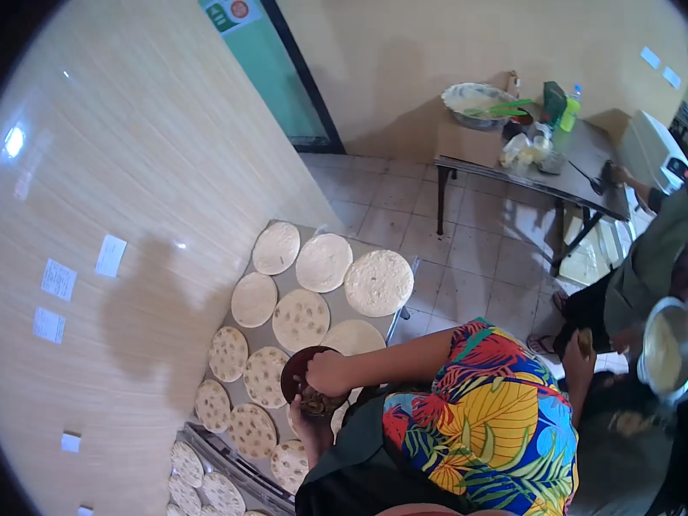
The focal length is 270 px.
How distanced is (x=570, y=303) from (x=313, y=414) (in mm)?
1453

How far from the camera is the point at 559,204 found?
1.230 m

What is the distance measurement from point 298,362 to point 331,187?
5.377 ft

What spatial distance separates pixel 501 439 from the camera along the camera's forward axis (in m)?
0.110

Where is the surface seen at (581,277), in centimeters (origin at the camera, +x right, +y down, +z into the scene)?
(137.2, 9.2, 107.0)

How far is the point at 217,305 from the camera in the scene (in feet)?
3.019

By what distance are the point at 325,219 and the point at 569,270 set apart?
1.438 m

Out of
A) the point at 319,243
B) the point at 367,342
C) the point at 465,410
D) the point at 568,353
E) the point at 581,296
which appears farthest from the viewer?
the point at 581,296

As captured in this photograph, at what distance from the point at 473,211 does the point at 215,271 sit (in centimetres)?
143.0

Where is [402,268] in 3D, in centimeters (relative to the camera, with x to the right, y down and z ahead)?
(16.7, 3.0, 74.0)

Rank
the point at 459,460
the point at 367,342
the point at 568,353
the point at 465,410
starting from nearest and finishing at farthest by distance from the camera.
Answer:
the point at 459,460, the point at 465,410, the point at 568,353, the point at 367,342

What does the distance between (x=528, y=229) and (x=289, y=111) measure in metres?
1.945

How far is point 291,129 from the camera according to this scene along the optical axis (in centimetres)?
206.7

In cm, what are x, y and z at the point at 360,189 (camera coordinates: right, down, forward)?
(11.4, -49.5, 186.7)

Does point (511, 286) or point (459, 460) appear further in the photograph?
point (511, 286)

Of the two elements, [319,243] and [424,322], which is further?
[424,322]

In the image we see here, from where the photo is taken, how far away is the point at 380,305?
0.729 m

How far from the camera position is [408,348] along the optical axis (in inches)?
14.28

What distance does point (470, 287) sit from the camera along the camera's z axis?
4.422ft

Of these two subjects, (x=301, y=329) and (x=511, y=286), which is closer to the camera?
(x=301, y=329)

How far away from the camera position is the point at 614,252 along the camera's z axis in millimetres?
947

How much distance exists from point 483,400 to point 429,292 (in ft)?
4.388

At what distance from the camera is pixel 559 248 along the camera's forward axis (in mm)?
1167
